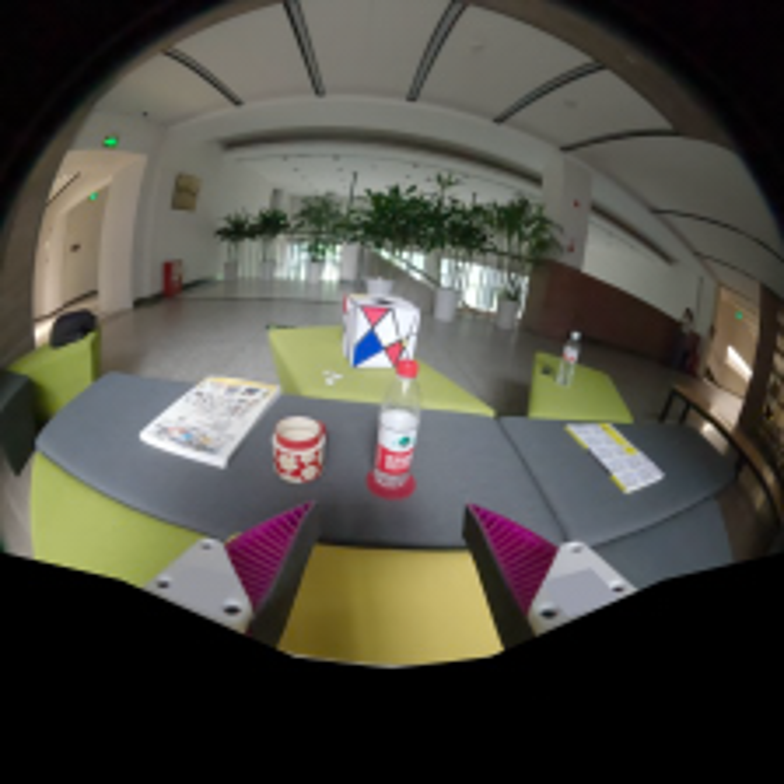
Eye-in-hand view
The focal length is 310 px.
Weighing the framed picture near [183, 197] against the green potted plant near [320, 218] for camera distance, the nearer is the framed picture.
